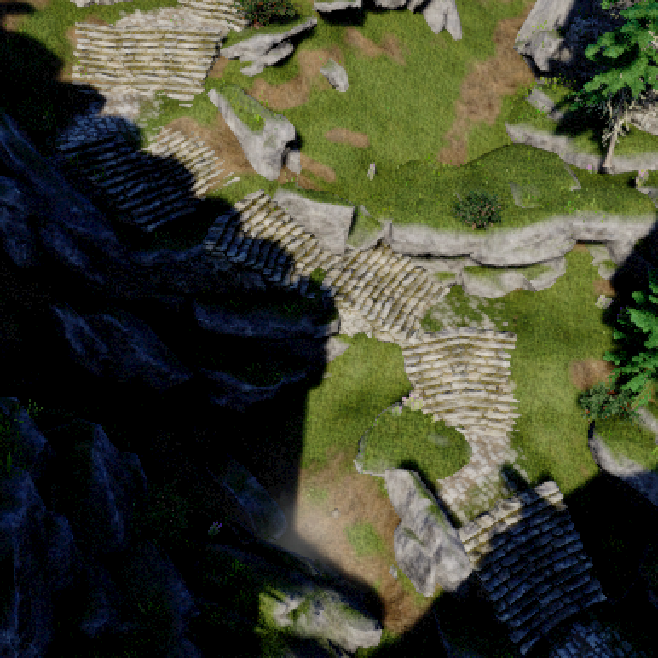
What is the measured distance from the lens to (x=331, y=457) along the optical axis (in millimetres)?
19278

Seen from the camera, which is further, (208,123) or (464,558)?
(208,123)

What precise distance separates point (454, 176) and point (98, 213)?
13816 millimetres

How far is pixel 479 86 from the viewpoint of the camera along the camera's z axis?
26816 mm

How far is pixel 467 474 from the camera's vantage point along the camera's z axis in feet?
57.8

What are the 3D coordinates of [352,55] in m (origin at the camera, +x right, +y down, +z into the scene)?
(1.24, -11.43, 25.33)

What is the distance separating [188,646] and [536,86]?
1036 inches

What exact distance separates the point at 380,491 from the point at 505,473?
4.31 m

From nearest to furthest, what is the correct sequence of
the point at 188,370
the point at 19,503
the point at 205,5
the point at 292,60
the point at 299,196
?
the point at 19,503 < the point at 188,370 < the point at 299,196 < the point at 292,60 < the point at 205,5

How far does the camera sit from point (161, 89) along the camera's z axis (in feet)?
78.5

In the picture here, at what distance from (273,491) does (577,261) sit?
1477 cm

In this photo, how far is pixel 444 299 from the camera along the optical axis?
22.1 meters

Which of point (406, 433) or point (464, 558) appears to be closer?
point (464, 558)

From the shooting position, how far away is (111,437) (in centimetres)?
1818

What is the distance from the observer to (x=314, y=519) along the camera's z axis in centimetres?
1857

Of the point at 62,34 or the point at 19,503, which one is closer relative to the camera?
the point at 19,503

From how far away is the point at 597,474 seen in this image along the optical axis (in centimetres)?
1801

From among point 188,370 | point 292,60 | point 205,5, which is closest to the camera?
point 188,370

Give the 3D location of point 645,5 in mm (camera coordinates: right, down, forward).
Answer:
(10773, -10769, 18700)

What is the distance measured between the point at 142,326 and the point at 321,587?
10855 millimetres

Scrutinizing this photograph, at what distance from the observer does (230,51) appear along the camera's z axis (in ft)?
79.5

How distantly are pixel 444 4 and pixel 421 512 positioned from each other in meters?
23.3

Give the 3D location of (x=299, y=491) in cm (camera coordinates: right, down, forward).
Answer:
(-99, 588, 1911)
